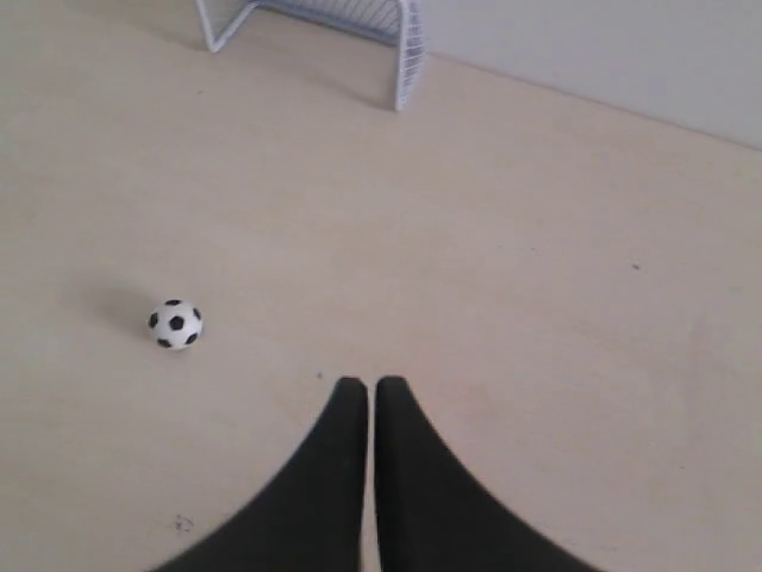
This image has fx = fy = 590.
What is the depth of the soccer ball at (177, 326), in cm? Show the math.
True size ~ 3.4 cm
Opposite edges: (162, 303), (190, 345)
Apparent size = sqrt((190 - 162)**2 + (345 - 303)**2) = 50 px
Distance from the camera = focal length * true size / apparent size = 590 * 3.4 / 50 = 40.1 cm
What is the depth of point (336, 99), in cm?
55.9
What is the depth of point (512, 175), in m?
0.519
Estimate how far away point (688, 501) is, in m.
0.387
